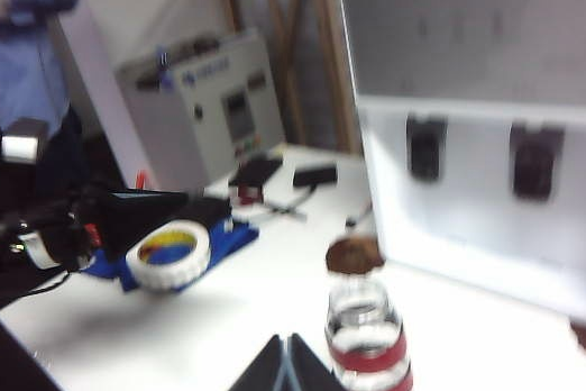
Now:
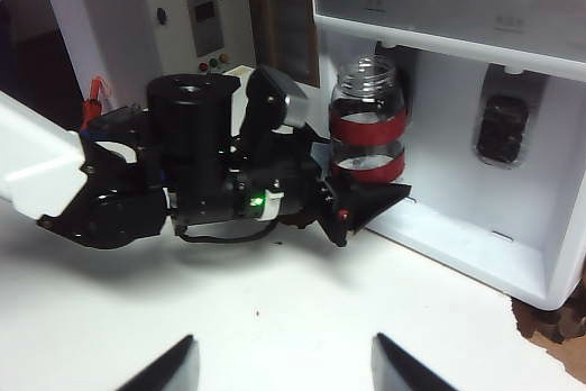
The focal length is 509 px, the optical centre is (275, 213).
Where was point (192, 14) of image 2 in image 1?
[225, 107]
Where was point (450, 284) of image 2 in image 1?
[509, 315]
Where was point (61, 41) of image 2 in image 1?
[106, 143]
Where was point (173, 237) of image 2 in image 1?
hidden
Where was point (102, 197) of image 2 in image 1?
moved
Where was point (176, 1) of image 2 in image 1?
[210, 98]
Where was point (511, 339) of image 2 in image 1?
[574, 352]
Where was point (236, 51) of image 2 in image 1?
[267, 134]
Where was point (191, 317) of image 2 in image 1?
hidden
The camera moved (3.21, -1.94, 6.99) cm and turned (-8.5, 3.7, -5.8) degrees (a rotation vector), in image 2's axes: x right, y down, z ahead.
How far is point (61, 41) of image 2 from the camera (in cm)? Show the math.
Same point in image 1: (106, 143)
Lens distortion: small
Without the rotation = (106, 143) rotated by (8.5, -3.7, 5.8) degrees = (74, 41)
Shift in x = 74 − 61 = 13 px
Pixels from centre = 74 − 275 = -201 px
Depth = (focal length × move right − pixels from centre × move ahead) ÷ shift = (509 × 3.21 − (-201) × 6.99) ÷ 13 = (1633.89 − (-1404.99)) ÷ 13 = 3038.88 ÷ 13 = 233.8 cm
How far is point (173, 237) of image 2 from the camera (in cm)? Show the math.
Same point in image 1: hidden, so can't triangulate
Estimated depth ≈ 56.3 cm
